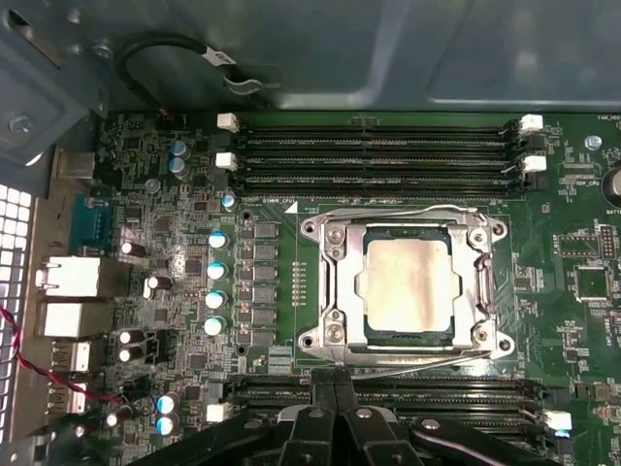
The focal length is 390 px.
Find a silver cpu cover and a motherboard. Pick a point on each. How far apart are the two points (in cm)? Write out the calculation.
Silver cpu cover: at (406, 274), depth ≈ 18.1 cm
Motherboard: at (301, 242), depth ≈ 19.2 cm
Gap in the image plane ≈ 5.2 cm
Depth gap = 19.2 - 18.1 = 1.1 cm
Total distance = sqrt(gap in the image plane^2 + depth gap^2) = sqrt(5.2^2 + 1.1^2) = 5.3 cm
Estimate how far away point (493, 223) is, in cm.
19.1
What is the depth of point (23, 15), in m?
0.119
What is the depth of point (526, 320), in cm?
18.5
